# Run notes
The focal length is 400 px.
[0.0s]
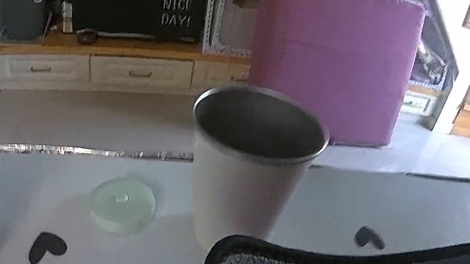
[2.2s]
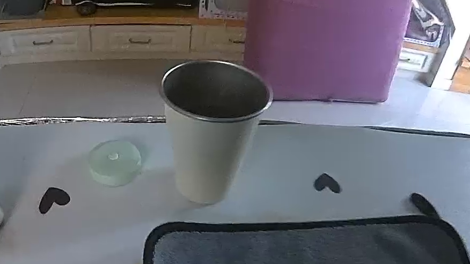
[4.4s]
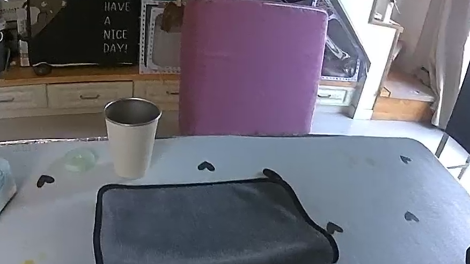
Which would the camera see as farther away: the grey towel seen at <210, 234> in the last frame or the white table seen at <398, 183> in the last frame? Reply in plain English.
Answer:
The white table, it's more distant.
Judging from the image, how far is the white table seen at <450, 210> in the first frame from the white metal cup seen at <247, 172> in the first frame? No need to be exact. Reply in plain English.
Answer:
I get 28 centimeters.
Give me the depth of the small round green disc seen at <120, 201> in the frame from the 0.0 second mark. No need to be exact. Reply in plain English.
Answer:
Looks like 30 centimeters.
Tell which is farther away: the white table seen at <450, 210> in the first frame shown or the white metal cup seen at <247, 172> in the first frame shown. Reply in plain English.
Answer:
It's the white table.
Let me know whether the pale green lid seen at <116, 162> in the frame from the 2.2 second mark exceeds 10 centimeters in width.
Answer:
No.
